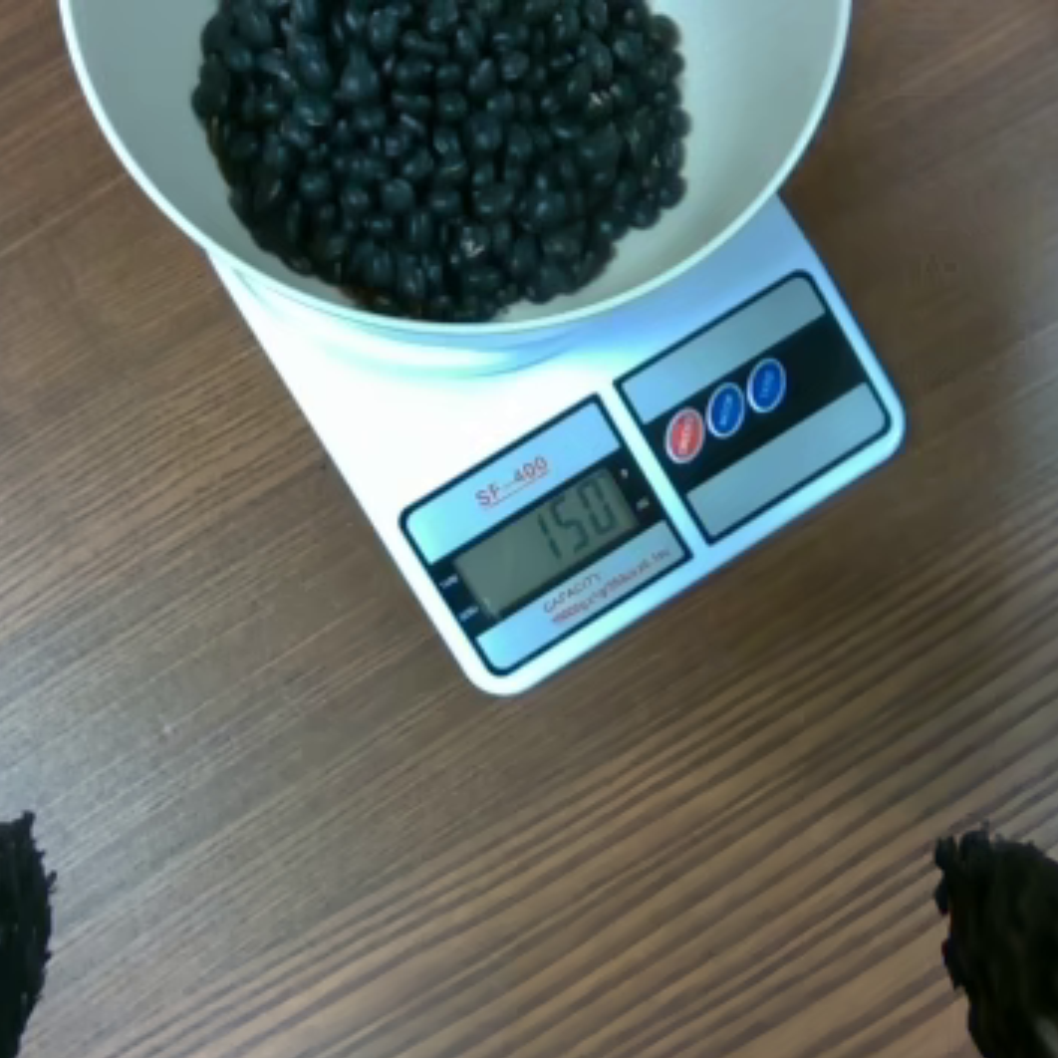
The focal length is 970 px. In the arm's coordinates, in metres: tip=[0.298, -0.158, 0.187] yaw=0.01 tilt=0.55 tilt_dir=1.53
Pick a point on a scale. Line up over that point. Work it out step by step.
Scale: pixel (572, 479)
Going straight down, the gripper lands at: (497, 715)
Gap right in the image ≈ 0.021 m
Gap up in the image ≈ 0.068 m
Image right, in the arm's axes = (cos(yaw), sin(yaw)) = (cos(0.01), sin(0.01)) = (1.000, 0.010)
Image up, in the arm's axes = (-sin(yaw), cos(yaw)) = (-0.010, 1.000)
Move = gap right × image right + gap up × image up = 0.021 × (1.000, 0.010) + 0.068 × (-0.010, 1.000) = (0.020, 0.068) m
Goal = tip + move = (0.298, -0.158) + (0.020, 0.068) = (0.318, -0.090) m
Length of the move = √(0.020² + 0.068²) = 0.071 m
Lined up already (within 0.02 m)? 0.071 ≥ 0.02, so no
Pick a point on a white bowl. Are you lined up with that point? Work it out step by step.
White bowl: pixel (760, 43)
Going straight down, the gripper lands at: (497, 715)
Gap right in the image ≈ 0.063 m
Gap up in the image ≈ 0.169 m
Image right, in the arm's axes = (cos(yaw), sin(yaw)) = (cos(0.01), sin(0.01)) = (1.000, 0.010)
Image up, in the arm's axes = (-sin(yaw), cos(yaw)) = (-0.010, 1.000)
Move = gap right × image right + gap up × image up = 0.063 × (1.000, 0.010) + 0.169 × (-0.010, 1.000) = (0.061, 0.170) m
Goal = tip + move = (0.298, -0.158) + (0.061, 0.170) = (0.359, 0.012) m
Length of the move = √(0.061² + 0.170²) = 0.181 m
Lined up (within 0.02 m)? 0.181 ≥ 0.02, so no
